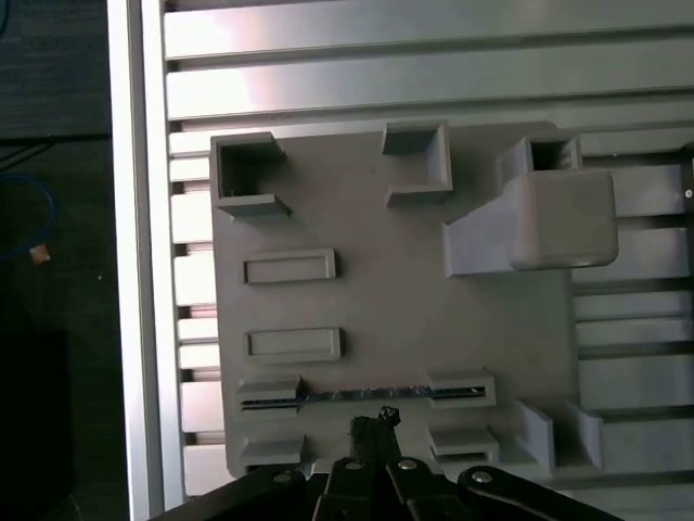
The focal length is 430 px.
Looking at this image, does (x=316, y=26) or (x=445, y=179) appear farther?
(x=316, y=26)

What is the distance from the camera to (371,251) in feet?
0.859

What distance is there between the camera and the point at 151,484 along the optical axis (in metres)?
0.268

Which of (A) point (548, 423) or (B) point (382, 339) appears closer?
(A) point (548, 423)

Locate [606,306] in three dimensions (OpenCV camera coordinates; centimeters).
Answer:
(16.3, 2.5, 26.6)

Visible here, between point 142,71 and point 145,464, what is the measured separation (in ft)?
0.827

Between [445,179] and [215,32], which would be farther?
[215,32]

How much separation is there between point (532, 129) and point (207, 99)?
0.205 m

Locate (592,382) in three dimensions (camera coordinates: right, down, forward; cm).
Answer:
(15.4, 7.2, 26.5)

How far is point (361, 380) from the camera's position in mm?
260

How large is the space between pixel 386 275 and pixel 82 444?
1210mm

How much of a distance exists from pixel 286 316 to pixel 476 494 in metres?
0.170

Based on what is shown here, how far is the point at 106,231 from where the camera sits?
1.131 metres

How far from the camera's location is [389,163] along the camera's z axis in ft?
0.862

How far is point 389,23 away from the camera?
0.272 m

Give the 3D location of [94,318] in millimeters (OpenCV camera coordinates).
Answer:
(-662, 138, 1126)

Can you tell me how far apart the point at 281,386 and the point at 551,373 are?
0.162 meters

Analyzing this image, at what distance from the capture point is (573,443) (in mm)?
233

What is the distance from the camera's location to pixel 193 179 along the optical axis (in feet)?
0.897

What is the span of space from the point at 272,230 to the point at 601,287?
0.681ft

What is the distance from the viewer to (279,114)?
27.3cm
